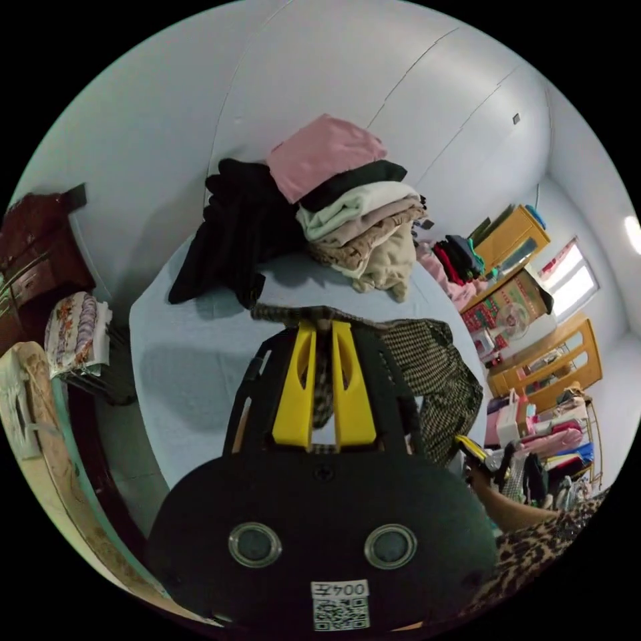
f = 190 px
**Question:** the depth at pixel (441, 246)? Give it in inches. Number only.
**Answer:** 58.0

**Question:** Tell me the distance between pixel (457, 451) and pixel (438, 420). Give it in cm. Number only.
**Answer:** 15.8

